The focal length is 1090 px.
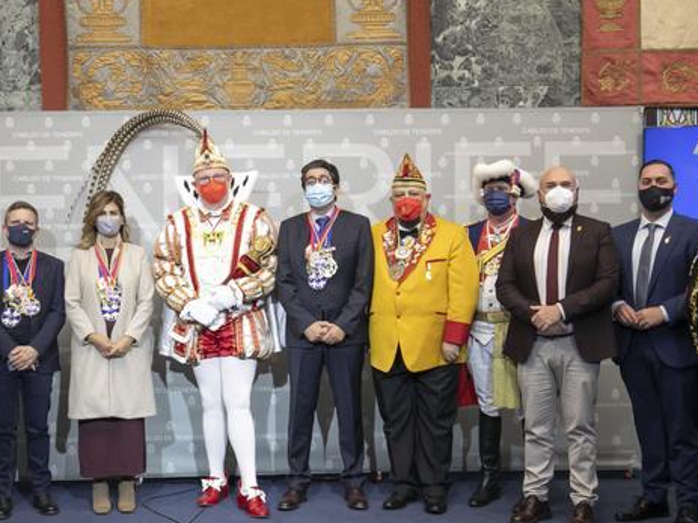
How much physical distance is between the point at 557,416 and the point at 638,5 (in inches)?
113

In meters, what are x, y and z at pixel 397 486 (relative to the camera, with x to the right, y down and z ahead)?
(0.22, 1.04, 5.04)

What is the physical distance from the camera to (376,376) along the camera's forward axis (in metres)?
5.11

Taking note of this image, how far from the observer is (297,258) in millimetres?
5052

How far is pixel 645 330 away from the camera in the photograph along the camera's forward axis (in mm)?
4716

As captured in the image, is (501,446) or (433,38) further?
(433,38)

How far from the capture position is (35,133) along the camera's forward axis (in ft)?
18.0

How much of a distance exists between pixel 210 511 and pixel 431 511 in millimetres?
999

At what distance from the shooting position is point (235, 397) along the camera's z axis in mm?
5037

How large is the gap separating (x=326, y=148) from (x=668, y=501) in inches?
93.5

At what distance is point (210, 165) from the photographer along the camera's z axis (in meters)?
5.04

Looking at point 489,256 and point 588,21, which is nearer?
point 489,256

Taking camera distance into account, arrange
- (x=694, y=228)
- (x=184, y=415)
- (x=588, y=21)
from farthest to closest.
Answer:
1. (x=588, y=21)
2. (x=184, y=415)
3. (x=694, y=228)

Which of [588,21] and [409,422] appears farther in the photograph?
[588,21]

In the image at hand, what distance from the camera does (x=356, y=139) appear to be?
5.69 meters

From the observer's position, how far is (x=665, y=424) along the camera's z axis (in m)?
4.77

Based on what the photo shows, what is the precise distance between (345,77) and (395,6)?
520mm

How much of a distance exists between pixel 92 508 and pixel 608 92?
3.91 metres

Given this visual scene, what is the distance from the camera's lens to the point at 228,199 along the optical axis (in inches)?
202

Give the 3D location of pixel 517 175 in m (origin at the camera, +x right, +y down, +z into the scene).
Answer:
(0.83, -0.42, 5.47)

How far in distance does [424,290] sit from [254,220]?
2.82 ft

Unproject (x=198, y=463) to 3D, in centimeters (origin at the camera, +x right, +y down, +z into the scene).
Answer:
(-78, 104, 557)

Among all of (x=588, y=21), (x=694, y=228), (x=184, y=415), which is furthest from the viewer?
(x=588, y=21)
